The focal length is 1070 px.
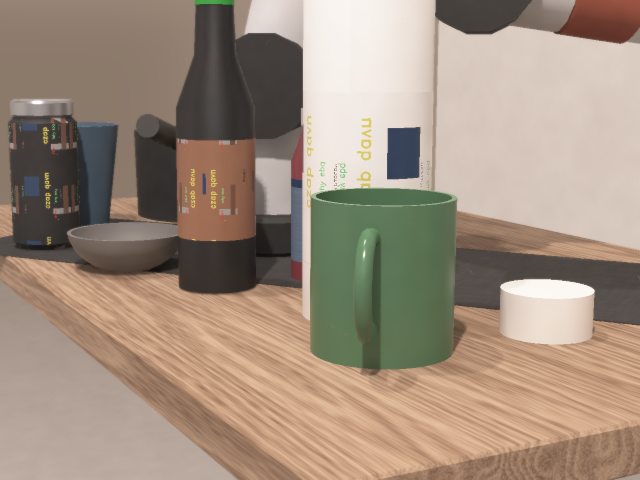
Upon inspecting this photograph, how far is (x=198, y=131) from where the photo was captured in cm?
79.1

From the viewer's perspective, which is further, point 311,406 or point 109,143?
point 109,143

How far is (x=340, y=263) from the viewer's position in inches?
24.29

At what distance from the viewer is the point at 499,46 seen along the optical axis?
1.441 meters

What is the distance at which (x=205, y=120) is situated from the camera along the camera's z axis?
31.02 inches

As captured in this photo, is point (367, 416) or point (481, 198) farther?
point (481, 198)

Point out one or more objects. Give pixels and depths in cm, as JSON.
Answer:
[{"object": "jar", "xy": [43, 172], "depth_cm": 96.8}, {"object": "bottle", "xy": [216, 161], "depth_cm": 79.3}]

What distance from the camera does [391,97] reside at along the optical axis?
2.250ft

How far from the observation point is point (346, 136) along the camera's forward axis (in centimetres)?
69.1

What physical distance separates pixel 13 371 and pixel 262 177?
268.3cm

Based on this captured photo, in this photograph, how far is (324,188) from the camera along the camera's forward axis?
70.5cm

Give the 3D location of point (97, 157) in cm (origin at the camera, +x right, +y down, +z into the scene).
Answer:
(-21.7, -8.0, 104.7)

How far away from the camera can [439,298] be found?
2.051 ft

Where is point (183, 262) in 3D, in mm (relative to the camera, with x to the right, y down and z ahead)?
(-104, 17, 818)

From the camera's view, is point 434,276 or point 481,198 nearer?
point 434,276

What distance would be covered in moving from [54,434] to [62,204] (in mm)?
2025

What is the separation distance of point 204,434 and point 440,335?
15.5 cm

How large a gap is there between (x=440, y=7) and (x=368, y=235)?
0.295 meters
